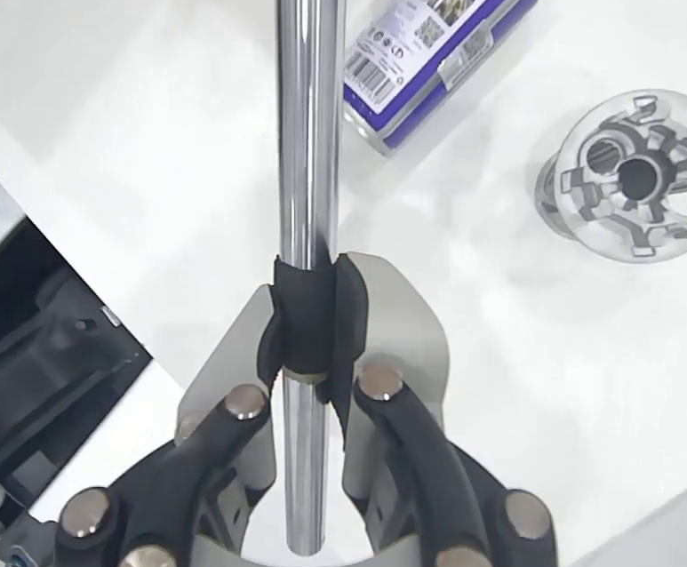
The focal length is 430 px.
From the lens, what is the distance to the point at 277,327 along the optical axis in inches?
4.54

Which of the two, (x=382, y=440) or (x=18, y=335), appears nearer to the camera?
(x=382, y=440)

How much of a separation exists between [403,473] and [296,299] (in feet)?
0.192

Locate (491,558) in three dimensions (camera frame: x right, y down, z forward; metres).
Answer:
(0.022, 0.042, 0.066)

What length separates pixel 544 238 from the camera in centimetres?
20.9

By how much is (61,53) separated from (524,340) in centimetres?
30.9

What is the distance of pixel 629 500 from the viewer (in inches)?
8.66

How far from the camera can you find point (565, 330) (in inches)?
8.41

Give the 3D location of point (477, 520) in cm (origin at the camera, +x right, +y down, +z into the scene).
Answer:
(2.0, 3.6, 6.6)

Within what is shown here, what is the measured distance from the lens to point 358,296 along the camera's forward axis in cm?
10.5

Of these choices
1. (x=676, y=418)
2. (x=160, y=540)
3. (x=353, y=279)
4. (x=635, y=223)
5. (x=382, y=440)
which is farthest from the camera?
(x=676, y=418)

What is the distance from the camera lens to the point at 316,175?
10.7 centimetres

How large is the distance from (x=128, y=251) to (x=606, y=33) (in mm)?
274

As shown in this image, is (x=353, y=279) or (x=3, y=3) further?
(x=3, y=3)

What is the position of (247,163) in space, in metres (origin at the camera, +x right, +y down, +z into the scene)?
(-0.053, -0.063, 0.231)

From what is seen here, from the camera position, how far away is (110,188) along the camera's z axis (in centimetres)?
24.8

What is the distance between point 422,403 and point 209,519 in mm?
42

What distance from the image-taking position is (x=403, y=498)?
7.5 centimetres

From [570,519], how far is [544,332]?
99 millimetres

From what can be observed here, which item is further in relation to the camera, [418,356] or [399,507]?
[418,356]

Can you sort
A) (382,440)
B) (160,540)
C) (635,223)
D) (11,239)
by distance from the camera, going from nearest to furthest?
(160,540) → (382,440) → (635,223) → (11,239)

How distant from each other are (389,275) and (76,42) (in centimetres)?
25.4

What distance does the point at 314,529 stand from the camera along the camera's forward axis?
156 millimetres
